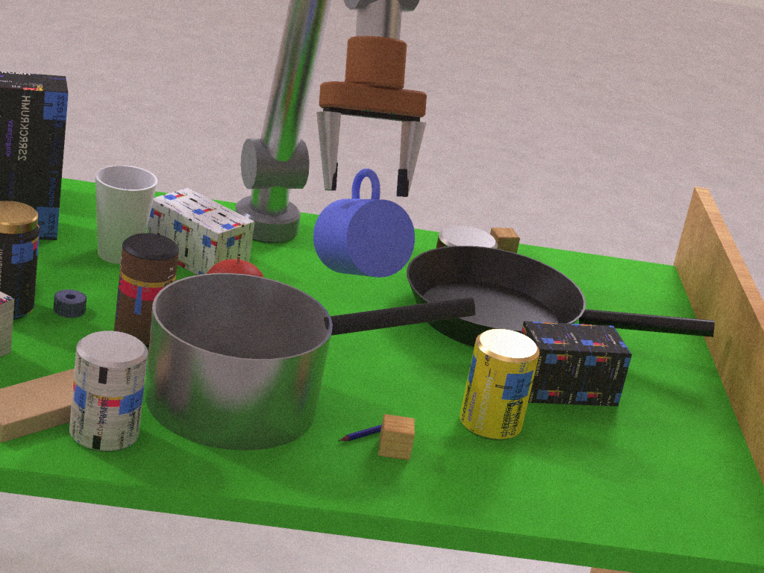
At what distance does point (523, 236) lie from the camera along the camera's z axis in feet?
13.404

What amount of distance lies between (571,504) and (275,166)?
68.1cm

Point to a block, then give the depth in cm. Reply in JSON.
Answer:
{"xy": [396, 436], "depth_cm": 174.1}

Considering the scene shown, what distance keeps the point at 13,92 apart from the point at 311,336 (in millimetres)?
513

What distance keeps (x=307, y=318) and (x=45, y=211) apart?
1.485 feet

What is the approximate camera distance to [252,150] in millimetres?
2154

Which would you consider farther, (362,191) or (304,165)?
(362,191)

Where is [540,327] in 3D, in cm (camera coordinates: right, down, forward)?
(19.3, 5.0, 193.2)

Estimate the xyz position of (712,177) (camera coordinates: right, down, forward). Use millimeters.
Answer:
(982, -322, 4698)

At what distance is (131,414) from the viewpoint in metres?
1.664

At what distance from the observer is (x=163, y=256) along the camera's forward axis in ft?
6.022

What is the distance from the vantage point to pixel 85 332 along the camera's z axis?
1893 mm

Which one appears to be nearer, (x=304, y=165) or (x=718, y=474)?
(x=718, y=474)

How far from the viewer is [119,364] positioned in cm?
162.6

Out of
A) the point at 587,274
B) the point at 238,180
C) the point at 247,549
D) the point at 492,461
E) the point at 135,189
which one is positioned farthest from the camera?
the point at 238,180

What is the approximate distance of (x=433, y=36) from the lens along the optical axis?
5498 millimetres

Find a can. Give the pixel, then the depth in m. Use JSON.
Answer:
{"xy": [143, 281], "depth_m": 1.841}

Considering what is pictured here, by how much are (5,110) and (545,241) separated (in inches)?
89.45

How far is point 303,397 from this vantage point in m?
1.730
